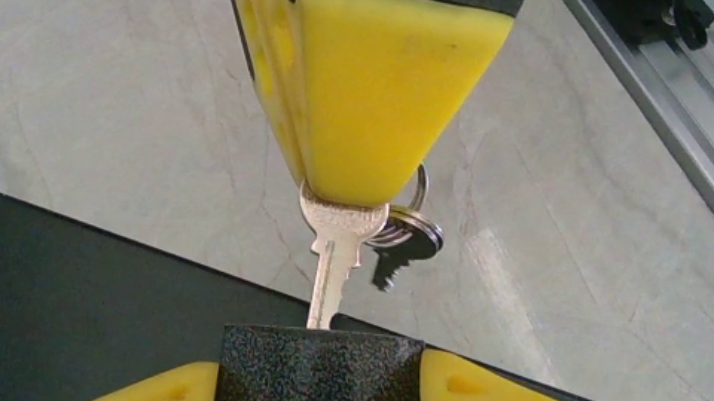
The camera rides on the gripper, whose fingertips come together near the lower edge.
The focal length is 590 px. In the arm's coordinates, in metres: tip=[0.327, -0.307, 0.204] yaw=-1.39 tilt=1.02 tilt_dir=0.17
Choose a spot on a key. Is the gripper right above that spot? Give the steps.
Key: at (342, 226)
Going straight down, the gripper lands at: (314, 393)
Gap right in the image ~ 0.006 m
Gap up in the image ~ 0.027 m
Image right, in the arm's axes = (cos(yaw), sin(yaw)) = (cos(-1.39), sin(-1.39)) = (0.180, -0.984)
Image up, in the arm's axes = (-sin(yaw), cos(yaw)) = (0.984, 0.180)
Move = gap right * image right + gap up * image up = 0.006 * (0.180, -0.984) + 0.027 * (0.984, 0.180) = (0.028, -0.001) m
Target = tip + move = (0.327, -0.307) + (0.028, -0.001) = (0.355, -0.308) m
Length of the move = sqrt(0.028**2 + (-0.001)**2) = 0.028 m
Lined up (within 0.02 m)? 0.028 >= 0.02, so no
